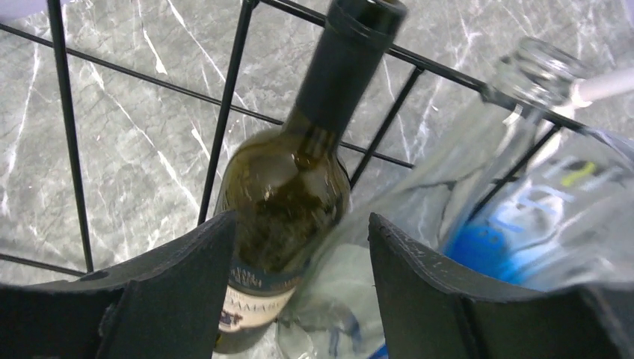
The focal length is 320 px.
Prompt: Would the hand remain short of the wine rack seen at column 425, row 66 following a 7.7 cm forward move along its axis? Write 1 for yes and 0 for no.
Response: 0

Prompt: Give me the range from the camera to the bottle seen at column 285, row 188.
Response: Around 16.3 cm.

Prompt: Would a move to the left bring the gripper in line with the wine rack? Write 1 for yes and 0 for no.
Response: 0

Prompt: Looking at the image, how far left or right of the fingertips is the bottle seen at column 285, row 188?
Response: Left by 1.0 cm.

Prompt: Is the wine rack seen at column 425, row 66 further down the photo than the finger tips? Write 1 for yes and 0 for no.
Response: 0.

